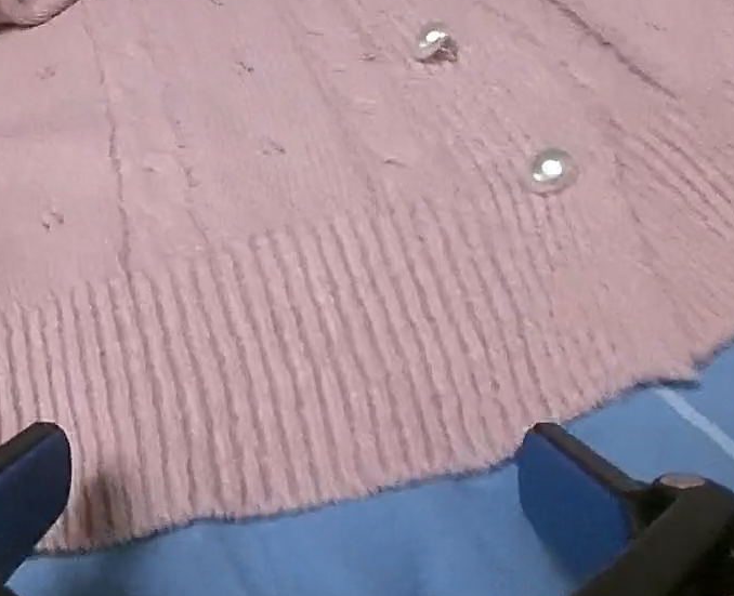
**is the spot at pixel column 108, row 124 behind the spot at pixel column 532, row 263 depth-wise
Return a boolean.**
True

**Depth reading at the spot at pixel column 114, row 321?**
Roughly 0.199 meters

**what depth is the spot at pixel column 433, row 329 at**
Roughly 0.187 meters

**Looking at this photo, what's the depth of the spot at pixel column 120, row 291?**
Roughly 0.206 meters

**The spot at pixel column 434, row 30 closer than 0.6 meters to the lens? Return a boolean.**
True

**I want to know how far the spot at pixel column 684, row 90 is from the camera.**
Roughly 0.221 meters

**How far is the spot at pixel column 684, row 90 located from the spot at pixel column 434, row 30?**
Roughly 0.082 meters

